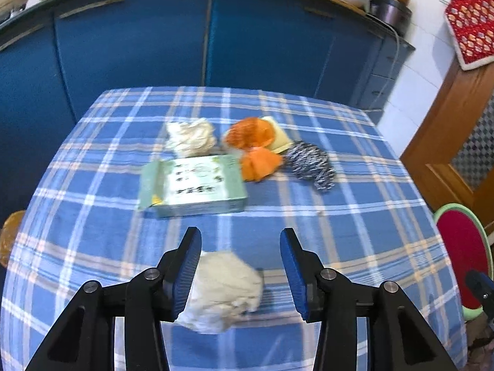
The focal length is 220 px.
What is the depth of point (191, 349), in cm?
12.0
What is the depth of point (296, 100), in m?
0.39
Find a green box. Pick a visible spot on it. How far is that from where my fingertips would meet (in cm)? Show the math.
Where the fingertips would meet: pixel (242, 232), depth ≈ 13.1 cm
Green box: pixel (207, 184), depth ≈ 19.7 cm
Ahead = object depth - fingertip depth = 19.7 - 13.1 = 6.6 cm
Right of the fingertips ≈ -3.2 cm
Down from the fingertips ≈ -2.7 cm
Straight-line distance = √(ahead² + right² + down²) = √(6.6² + (-3.2)² + (-2.7)²) = 7.8 cm
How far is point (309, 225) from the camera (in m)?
0.21
